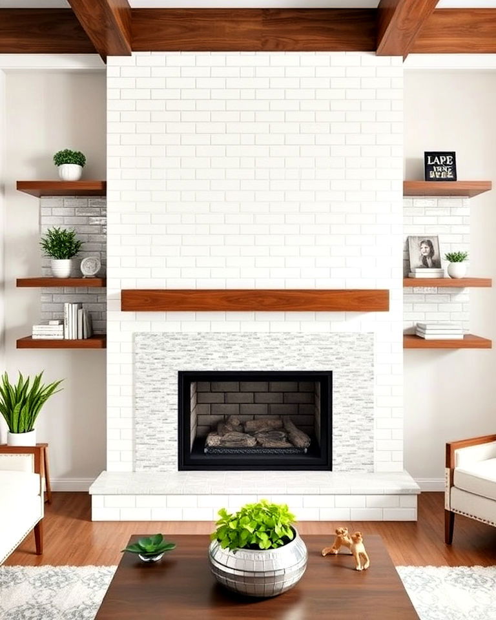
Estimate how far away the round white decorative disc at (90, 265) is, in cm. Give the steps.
Edge pixels: (90, 256), (90, 277)
True size ≈ 14.0 cm
Size in pixels = 277 − 256 = 21 px
Focal length ≈ 670 px
Depth = focal length × true size / size in pixels = 670 × 14.0 / 21 = 446.7 cm
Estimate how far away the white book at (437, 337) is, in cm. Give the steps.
Edge pixels: (417, 335), (464, 335)
True size ≈ 30.4 cm
Size in pixels = 464 − 417 = 47 px
Depth = focal length × true size / size in pixels = 670 × 30.4 / 47 = 433.4 cm
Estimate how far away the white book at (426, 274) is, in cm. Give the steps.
Edge pixels: (408, 273), (443, 273)
True size ≈ 22.9 cm
Size in pixels = 443 − 408 = 35 px
Depth = focal length × true size / size in pixels = 670 × 22.9 / 35 = 438.4 cm
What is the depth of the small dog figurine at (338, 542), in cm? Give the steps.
Edge pixels: (321, 550), (351, 550)
True size ≈ 11.4 cm
Size in pixels = 351 − 321 = 30 px
Depth = focal length × true size / size in pixels = 670 × 11.4 / 30 = 254.6 cm
